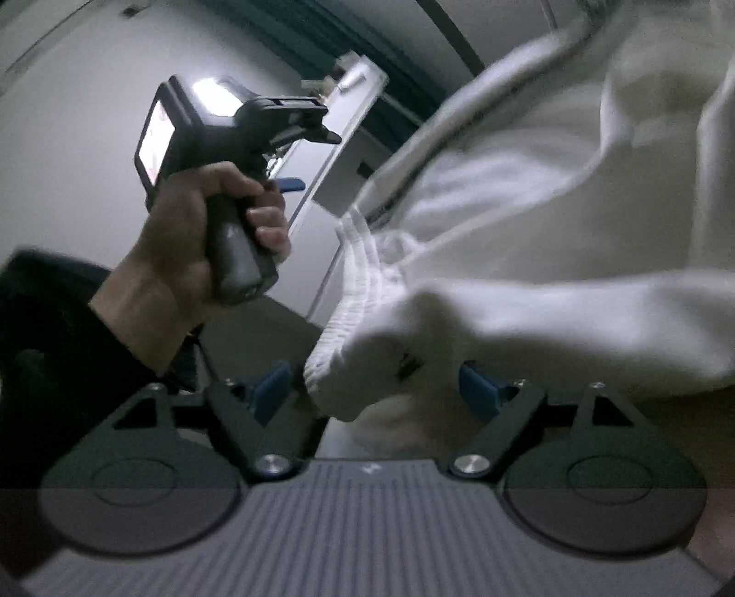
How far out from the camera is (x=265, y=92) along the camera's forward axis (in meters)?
1.479

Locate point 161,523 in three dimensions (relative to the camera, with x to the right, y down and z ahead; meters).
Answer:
(-0.034, 0.036, 0.036)

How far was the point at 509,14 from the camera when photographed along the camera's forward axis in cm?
99.3

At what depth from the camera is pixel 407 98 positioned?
5.180 feet

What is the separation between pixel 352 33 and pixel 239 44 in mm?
617

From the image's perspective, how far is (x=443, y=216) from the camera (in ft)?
0.780

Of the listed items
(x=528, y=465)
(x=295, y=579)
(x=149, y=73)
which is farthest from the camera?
(x=149, y=73)

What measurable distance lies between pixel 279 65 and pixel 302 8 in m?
0.376

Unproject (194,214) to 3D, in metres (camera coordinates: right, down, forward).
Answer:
(-0.125, -0.054, 0.205)

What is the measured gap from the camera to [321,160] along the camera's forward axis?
1232 millimetres

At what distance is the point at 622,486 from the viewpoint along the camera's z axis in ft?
0.136

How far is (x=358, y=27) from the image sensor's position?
130.5cm

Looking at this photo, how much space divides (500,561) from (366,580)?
1.8cm

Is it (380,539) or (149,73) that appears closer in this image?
(380,539)

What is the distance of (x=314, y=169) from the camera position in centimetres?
121.4

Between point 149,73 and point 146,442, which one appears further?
point 149,73

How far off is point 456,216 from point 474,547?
21.3cm
